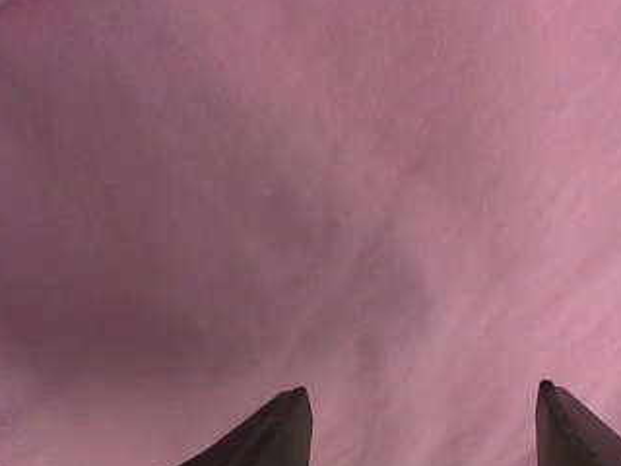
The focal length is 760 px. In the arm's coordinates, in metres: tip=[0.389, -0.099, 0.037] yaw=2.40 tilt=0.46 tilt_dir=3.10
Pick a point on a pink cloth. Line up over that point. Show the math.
Pink cloth: pixel (185, 129)
Where the gripper would land: (376, 330)
Offset right in the picture: about -0.032 m
Offset up in the picture: about 0.052 m
Picture right, in the arm's axes = (cos(yaw), sin(yaw)) = (cos(2.40), sin(2.40)) = (-0.737, 0.675)
Picture up, in the arm's axes = (-sin(yaw), cos(yaw)) = (-0.675, -0.737)
Move = offset right * picture right + offset up * picture up = -0.032 * (-0.737, 0.675) + 0.052 * (-0.675, -0.737) = (-0.012, -0.060) m
Target = tip + move = (0.389, -0.099) + (-0.012, -0.060) = (0.377, -0.159) m
Distance to move = sqrt((-0.012)^2 + (-0.060)^2) = 0.061 m
Lined up already (within 0.02 m)? 0.061 >= 0.02, so no
